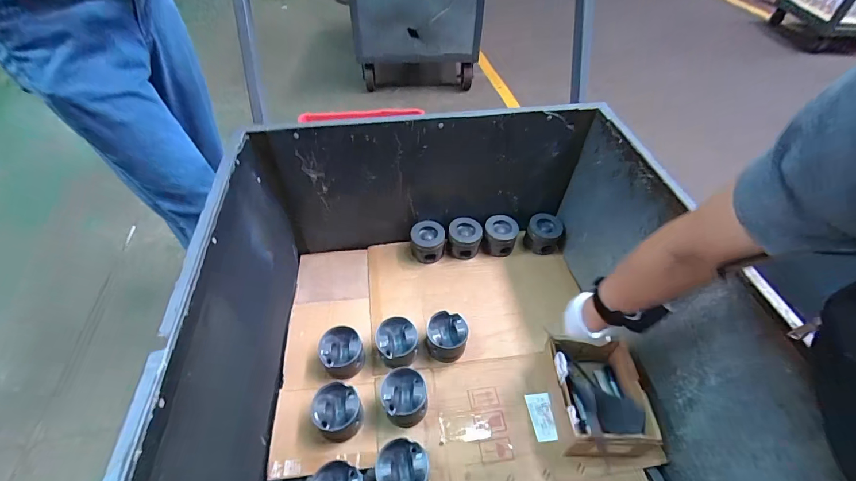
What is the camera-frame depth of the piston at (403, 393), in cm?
71.8
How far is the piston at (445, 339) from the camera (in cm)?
80.3
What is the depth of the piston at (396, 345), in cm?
79.1
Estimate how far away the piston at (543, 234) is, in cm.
99.7
